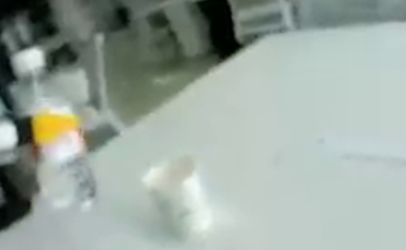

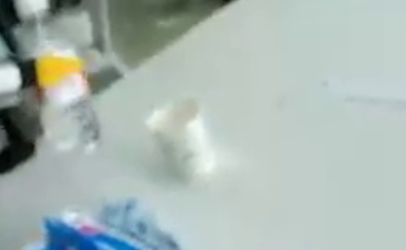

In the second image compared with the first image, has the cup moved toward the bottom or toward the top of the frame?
toward the top
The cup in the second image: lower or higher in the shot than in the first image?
higher
